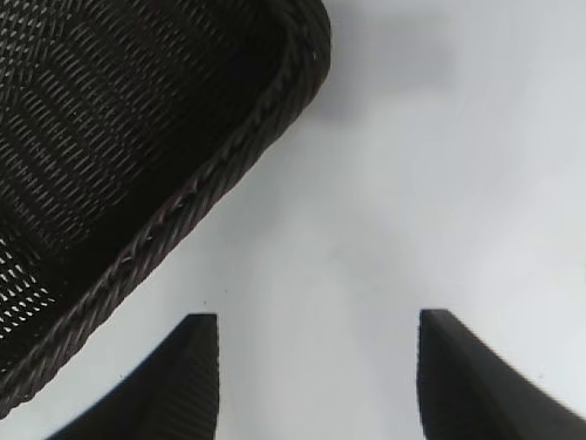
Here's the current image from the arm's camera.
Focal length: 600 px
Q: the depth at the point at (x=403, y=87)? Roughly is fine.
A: 30 centimeters.
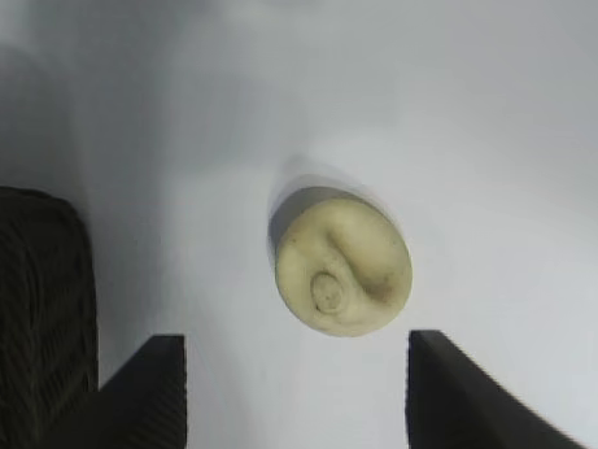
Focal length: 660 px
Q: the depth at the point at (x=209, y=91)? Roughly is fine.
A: 31 centimeters.
